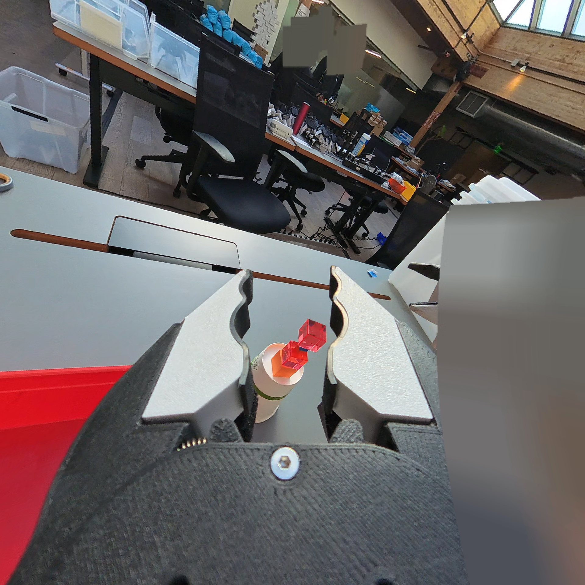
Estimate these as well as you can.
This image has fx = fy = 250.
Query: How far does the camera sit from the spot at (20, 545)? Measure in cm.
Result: approx. 21.0 cm
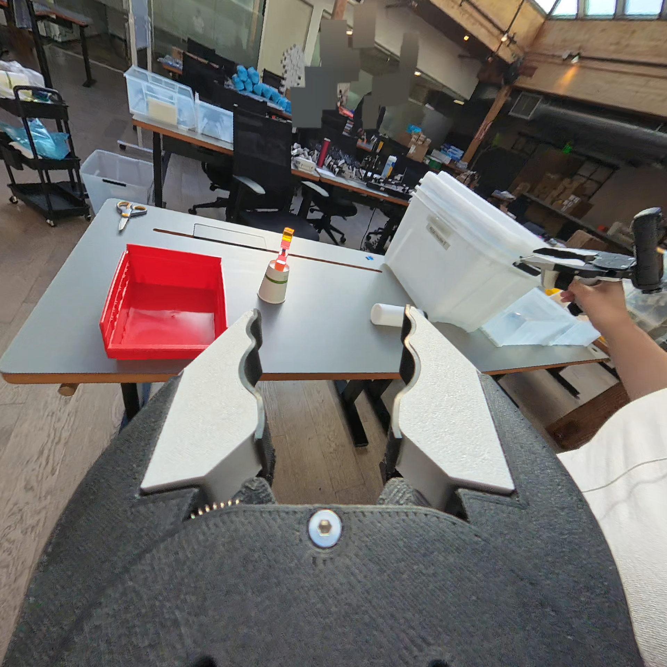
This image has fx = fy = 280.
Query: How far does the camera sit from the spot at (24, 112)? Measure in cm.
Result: approx. 146.8 cm
